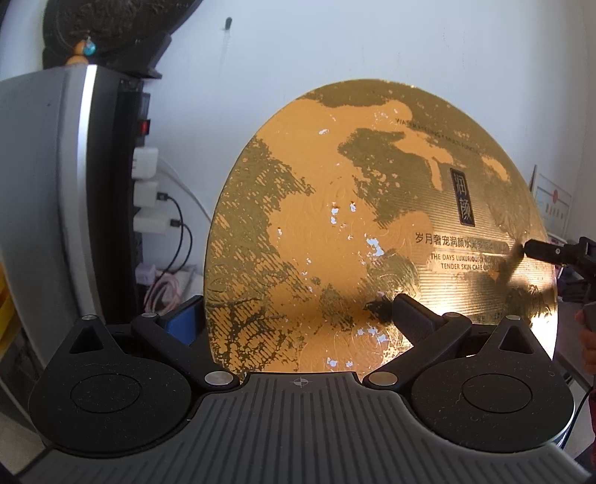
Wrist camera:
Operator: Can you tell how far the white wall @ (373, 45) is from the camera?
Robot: I'd say 18.5 inches.
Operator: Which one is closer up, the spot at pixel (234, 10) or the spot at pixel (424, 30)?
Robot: The spot at pixel (234, 10) is nearer the lens.
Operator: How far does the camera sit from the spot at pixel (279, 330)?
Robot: Somewhere near 4.9 inches.
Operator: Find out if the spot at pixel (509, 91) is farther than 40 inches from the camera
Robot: no
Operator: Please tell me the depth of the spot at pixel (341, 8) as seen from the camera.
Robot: The depth is 16.7 inches.
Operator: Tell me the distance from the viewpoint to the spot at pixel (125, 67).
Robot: Maybe 12.6 inches.
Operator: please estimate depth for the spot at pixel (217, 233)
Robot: Around 4.8 inches.
